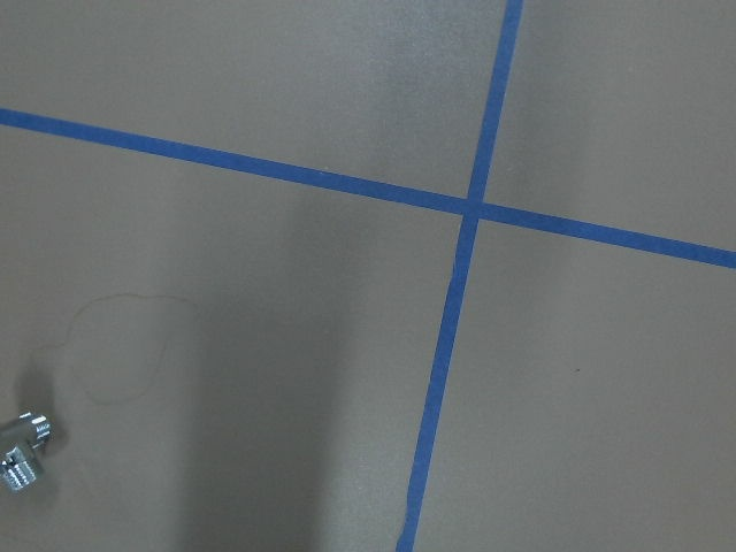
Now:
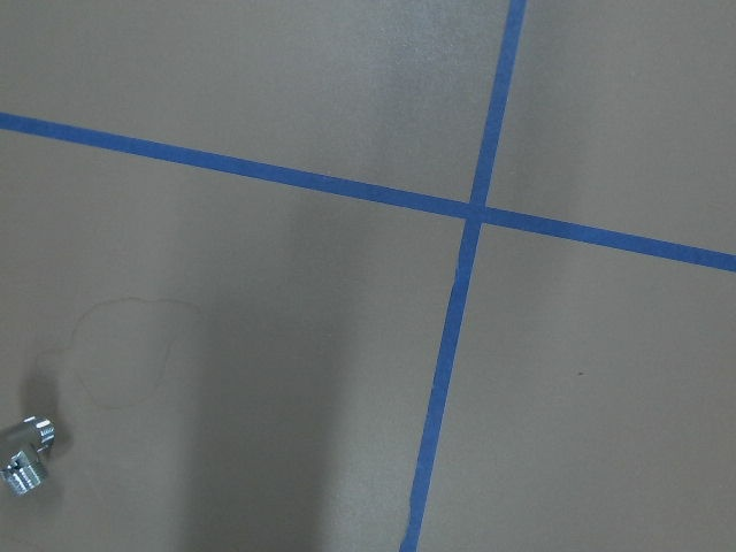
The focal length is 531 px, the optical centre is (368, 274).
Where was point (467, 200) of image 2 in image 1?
[464, 196]
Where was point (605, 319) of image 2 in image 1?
[603, 315]
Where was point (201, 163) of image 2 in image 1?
[198, 159]
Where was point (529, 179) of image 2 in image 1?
[527, 175]
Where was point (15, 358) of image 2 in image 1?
[11, 354]
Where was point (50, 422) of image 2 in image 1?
[45, 418]
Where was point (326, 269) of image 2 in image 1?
[323, 265]
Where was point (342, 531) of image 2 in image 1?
[338, 528]
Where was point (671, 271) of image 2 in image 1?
[669, 268]
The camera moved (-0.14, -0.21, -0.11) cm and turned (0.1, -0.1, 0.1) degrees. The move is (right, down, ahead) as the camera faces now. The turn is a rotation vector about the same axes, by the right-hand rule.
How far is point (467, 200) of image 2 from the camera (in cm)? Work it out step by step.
Match in image 1: (464, 196)
Lens distortion: small
Corrected for the turn = (464, 196) rotated by (-0.1, 0.1, -0.1) degrees = (465, 197)
Parallax in y = 197 − 200 = -3 px, too small to triangulate
Estimated depth ≈ 32.7 cm
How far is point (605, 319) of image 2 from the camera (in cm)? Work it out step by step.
Match in image 1: (603, 315)
Lens distortion: small
Corrected for the turn = (603, 315) rotated by (-0.1, 0.1, -0.1) degrees = (604, 316)
Parallax in y = 316 − 319 = -3 px, too small to triangulate
Estimated depth ≈ 32.4 cm
